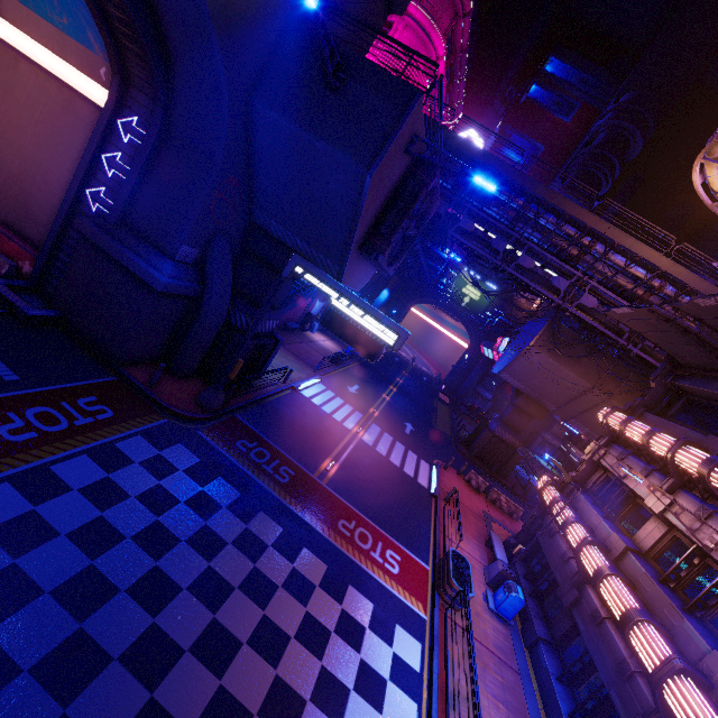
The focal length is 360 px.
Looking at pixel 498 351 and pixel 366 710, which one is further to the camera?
pixel 498 351

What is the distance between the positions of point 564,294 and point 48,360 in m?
28.7

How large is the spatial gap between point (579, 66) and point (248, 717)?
89219 millimetres

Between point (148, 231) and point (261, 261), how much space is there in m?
4.59

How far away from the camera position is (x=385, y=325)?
12992mm

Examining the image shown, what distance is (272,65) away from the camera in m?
11.6

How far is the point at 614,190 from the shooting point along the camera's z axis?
6725 centimetres

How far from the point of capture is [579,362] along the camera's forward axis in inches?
1115

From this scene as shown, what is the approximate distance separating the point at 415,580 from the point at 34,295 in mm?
18690

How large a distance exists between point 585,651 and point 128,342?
748 inches

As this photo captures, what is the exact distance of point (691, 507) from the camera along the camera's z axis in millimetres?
11328

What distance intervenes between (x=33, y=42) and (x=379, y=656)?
2512 centimetres

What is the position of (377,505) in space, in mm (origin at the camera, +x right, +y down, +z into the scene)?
(849, 6716, 16469)

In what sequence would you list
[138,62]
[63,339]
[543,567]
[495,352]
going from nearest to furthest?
[138,62] < [63,339] < [543,567] < [495,352]

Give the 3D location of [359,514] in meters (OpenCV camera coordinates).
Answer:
(0.02, 6.50, 15.02)

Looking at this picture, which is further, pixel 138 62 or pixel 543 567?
pixel 543 567

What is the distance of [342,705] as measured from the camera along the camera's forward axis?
8.18 m

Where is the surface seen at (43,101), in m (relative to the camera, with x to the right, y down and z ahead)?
(-12.65, -10.31, 14.38)

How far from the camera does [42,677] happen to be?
19.2 ft

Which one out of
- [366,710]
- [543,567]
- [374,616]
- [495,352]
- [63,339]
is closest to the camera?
[366,710]

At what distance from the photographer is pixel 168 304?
14039 mm

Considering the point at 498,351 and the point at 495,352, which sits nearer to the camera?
the point at 498,351

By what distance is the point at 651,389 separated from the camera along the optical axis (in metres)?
16.7
